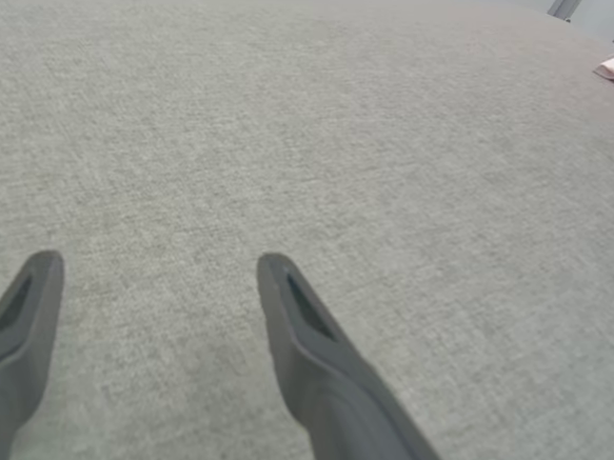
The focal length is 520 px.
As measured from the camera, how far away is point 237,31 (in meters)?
0.246

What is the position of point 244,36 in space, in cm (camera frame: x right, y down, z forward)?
(-2.9, -9.2, 24.5)

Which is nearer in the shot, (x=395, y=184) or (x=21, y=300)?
(x=21, y=300)

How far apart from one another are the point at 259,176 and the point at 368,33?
169 mm

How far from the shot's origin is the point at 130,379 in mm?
99

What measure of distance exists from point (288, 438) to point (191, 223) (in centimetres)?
6.1

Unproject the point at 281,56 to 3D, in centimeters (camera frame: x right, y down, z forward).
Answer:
(-1.2, -7.9, 23.8)

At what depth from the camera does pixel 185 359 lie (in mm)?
108

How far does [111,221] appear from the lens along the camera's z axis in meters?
0.128

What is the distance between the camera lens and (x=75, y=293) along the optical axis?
10.8 centimetres

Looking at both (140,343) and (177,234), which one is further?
(177,234)

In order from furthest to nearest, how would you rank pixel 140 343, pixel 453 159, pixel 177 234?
pixel 453 159, pixel 177 234, pixel 140 343

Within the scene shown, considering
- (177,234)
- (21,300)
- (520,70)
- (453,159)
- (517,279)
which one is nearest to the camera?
(21,300)

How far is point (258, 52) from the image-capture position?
0.770ft

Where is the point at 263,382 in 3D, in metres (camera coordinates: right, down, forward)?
(-0.009, 0.033, 0.111)

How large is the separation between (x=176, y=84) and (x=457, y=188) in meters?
0.107

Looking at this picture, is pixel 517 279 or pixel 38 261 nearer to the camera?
pixel 38 261

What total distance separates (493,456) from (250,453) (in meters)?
0.055

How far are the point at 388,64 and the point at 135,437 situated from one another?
0.222 meters

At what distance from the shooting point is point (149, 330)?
4.28 inches

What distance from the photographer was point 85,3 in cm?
22.4

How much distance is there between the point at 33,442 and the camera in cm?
8.3

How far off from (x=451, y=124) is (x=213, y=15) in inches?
4.91
